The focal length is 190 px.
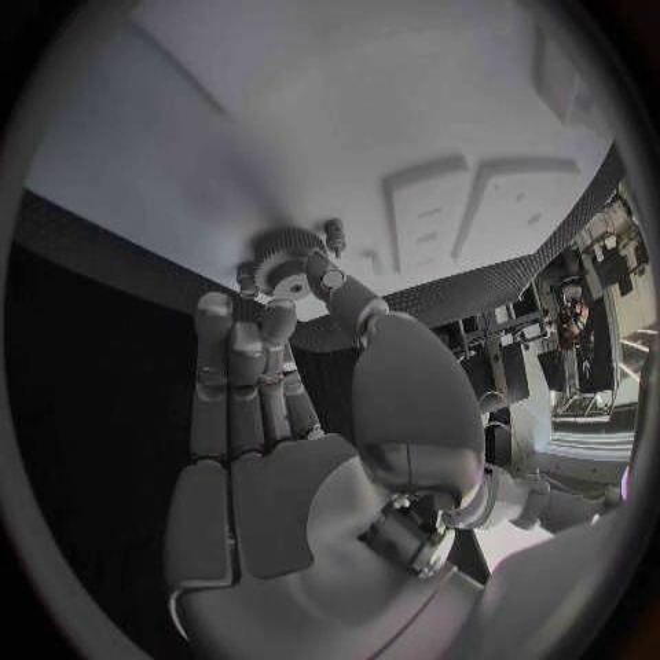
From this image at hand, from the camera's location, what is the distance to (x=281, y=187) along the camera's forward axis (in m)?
0.090

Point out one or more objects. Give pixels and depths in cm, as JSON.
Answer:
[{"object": "toothed gear", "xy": [282, 263], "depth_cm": 12.5}]

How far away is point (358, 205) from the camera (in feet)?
0.359

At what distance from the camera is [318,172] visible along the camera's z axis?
85 millimetres

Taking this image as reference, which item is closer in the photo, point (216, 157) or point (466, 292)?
point (216, 157)

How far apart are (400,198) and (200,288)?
196 mm

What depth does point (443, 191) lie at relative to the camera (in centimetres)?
9.1

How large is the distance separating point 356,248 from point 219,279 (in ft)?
0.425

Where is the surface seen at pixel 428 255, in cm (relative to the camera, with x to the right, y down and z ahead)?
(10.0, -5.7, 15.8)

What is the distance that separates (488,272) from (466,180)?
21.4 cm

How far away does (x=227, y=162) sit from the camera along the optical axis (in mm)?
69

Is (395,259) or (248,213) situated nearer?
(248,213)

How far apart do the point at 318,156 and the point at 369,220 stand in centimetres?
5.9

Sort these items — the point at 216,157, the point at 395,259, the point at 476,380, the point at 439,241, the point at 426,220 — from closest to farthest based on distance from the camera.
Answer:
1. the point at 216,157
2. the point at 426,220
3. the point at 439,241
4. the point at 395,259
5. the point at 476,380

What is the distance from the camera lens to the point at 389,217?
0.121 m

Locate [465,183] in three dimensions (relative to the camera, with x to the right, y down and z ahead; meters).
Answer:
(0.090, -0.075, 0.084)

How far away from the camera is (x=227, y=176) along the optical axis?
2.98 inches

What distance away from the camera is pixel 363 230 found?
132 millimetres
